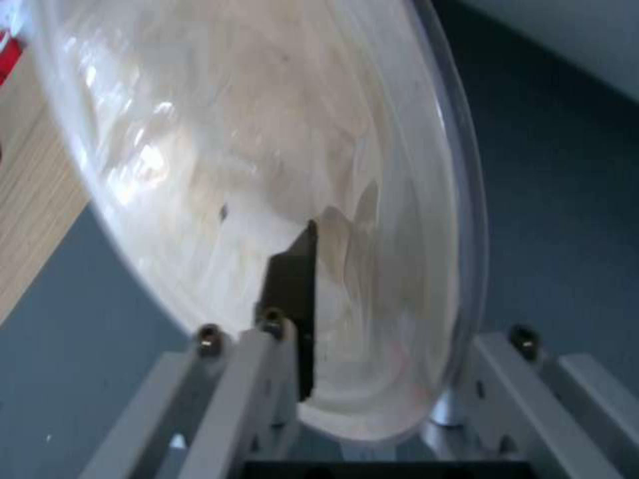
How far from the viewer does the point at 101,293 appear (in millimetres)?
231

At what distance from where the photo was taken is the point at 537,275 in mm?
120

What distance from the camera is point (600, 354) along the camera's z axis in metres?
0.108

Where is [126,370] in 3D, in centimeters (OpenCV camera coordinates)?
(-12.5, 6.4, 20.5)

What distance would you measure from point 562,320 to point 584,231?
0.026 m

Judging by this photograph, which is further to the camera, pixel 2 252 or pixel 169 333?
pixel 2 252

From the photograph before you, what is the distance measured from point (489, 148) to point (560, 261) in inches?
1.71

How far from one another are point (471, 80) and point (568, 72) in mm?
37

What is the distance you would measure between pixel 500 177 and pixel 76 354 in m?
0.279

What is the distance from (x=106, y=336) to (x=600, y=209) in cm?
27.6

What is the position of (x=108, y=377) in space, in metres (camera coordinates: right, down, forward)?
(-0.139, 0.069, 0.210)

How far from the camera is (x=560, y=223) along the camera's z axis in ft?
0.396

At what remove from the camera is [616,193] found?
0.115 metres

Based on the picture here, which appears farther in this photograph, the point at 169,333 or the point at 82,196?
the point at 82,196

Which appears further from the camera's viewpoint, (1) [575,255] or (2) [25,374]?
(2) [25,374]

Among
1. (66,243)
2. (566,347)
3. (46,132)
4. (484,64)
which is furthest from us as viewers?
(46,132)

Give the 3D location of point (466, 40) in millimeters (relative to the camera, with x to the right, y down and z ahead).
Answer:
(69, -70, 151)

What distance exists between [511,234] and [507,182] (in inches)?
0.66

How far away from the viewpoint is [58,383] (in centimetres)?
22.9

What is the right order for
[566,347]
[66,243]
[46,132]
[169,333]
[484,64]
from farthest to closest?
[46,132], [66,243], [169,333], [484,64], [566,347]

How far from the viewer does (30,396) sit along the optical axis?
0.240m

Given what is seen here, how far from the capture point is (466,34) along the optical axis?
152mm

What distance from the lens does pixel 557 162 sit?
0.412ft
